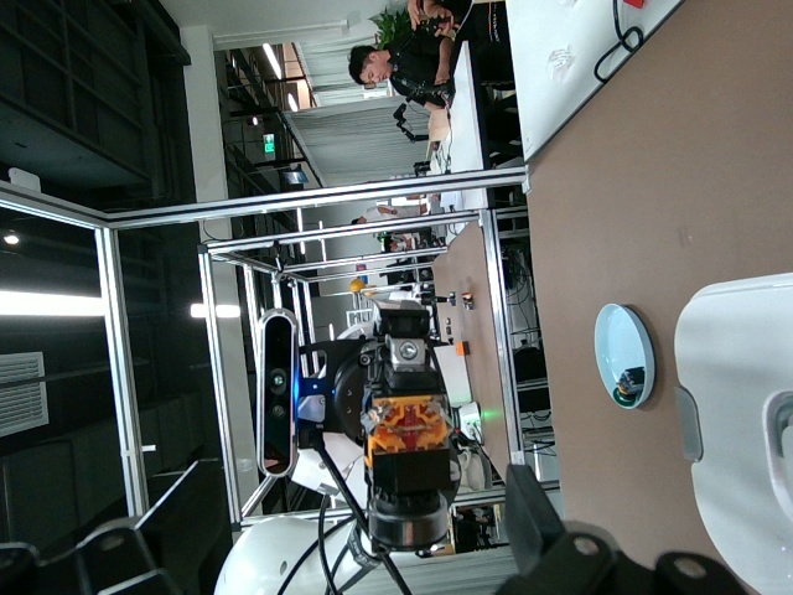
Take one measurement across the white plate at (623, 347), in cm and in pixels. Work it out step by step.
True size ≈ 17.9 cm
Edges: (624, 306), (624, 408)
Size in the image = 408 − 306 = 102 px
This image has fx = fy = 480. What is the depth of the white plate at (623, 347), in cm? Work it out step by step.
Depth = focal length × true size ÷ size in the image = 480 × 17.9 ÷ 102 = 84.2 cm
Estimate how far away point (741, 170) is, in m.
0.537
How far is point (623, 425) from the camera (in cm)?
91.2
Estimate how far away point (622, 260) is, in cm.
84.2
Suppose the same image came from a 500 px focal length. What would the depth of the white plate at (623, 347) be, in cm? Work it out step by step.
Depth = focal length × true size ÷ size in the image = 500 × 17.9 ÷ 102 = 87.7 cm
